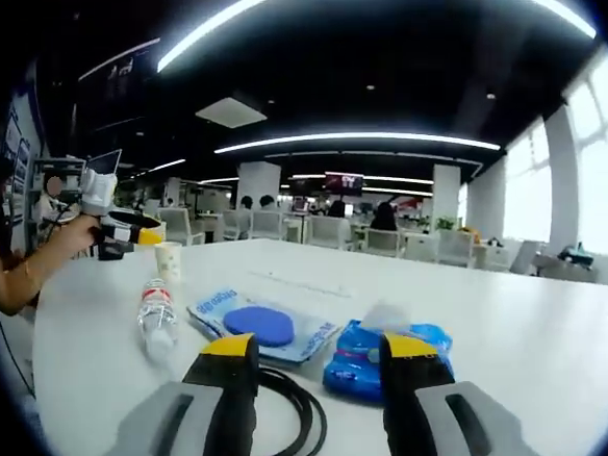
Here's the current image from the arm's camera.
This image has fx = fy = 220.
Input: Which is at a greater distance from the camera, the spot at column 371, row 366 or the spot at column 427, row 163?
Output: The spot at column 427, row 163.
Input: From where this photo was taken, how far away is the spot at column 250, row 99?
Output: Approx. 10.1 ft.
Input: I'm wondering how far the spot at column 400, row 196 is from the spot at column 250, row 99.
Output: Approx. 12.8 ft.
Input: Looking at this photo, is the spot at column 391, row 116 or the spot at column 483, row 250 farther from where the picture was taken?
Output: The spot at column 391, row 116.
Input: The spot at column 190, row 184 from the spot at column 391, row 116, distance?
Output: Approx. 15.5 ft.
Input: How far from the camera would you say the spot at column 190, row 184 is?
Output: Approx. 16.2 ft.
